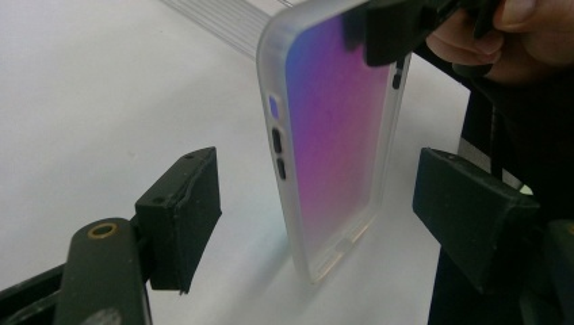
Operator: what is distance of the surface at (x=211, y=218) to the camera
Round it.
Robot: Roughly 0.09 m from the viewpoint.
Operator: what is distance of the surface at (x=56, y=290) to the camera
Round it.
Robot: Roughly 0.06 m from the viewpoint.
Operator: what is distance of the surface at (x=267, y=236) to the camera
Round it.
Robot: Roughly 0.21 m from the viewpoint.
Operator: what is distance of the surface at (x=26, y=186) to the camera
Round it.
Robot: Roughly 0.18 m from the viewpoint.
